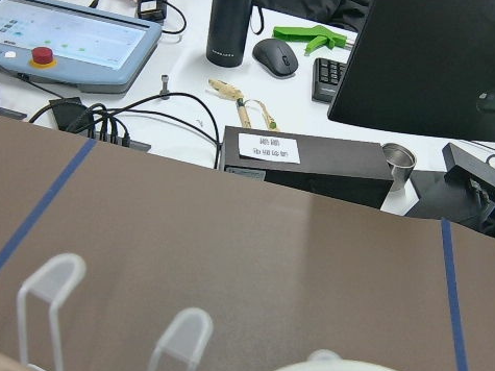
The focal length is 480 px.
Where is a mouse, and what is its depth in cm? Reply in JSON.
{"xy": [273, 52], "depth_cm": 91.9}
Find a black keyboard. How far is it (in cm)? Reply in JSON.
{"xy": [328, 70], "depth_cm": 93.3}
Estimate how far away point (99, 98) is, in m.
0.745
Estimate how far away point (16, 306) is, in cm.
36.7
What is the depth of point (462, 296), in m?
0.470
